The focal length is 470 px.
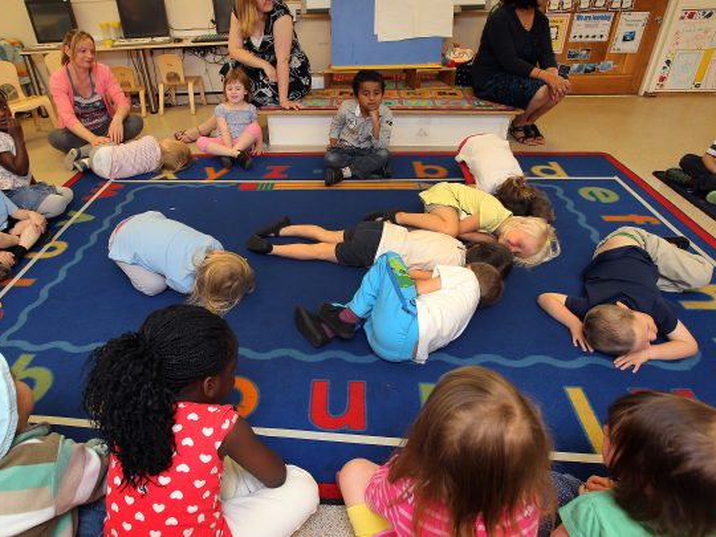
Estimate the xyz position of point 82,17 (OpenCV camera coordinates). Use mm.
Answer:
(-2837, -2587, 4526)

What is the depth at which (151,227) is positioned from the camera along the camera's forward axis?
1943 millimetres

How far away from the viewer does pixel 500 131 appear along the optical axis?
12.0ft

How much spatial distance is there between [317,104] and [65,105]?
1824 millimetres

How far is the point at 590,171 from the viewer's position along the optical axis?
3.27 meters

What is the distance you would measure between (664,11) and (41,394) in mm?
5784

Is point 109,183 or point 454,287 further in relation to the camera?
point 109,183

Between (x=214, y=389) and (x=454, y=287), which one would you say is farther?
(x=454, y=287)

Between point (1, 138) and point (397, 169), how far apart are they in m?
2.44

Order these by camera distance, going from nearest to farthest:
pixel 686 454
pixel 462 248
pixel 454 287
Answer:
pixel 686 454, pixel 454 287, pixel 462 248

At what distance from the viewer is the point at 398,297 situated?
5.30 ft

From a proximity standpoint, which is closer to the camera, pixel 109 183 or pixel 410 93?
pixel 109 183

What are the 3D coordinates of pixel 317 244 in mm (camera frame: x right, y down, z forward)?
(-205, -116, 2276)

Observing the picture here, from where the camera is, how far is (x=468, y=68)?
4.12 metres

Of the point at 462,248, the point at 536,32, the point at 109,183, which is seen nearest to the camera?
the point at 462,248

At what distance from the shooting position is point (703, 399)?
1668 millimetres

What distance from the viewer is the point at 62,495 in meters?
0.93

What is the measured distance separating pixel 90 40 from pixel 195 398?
3172mm

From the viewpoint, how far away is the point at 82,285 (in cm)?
203

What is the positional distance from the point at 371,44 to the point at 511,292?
8.63ft

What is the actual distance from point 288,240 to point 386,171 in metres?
1.03

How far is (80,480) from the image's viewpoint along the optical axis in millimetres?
971

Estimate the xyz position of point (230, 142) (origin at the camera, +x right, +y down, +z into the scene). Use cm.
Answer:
(-95, -93, 336)
